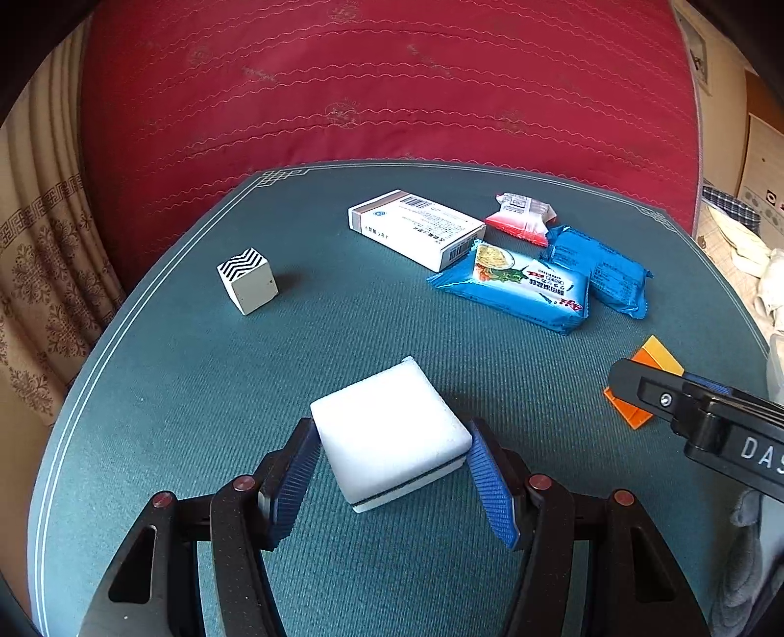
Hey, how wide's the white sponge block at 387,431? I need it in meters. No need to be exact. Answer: 0.05
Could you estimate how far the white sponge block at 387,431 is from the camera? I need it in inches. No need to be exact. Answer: 4
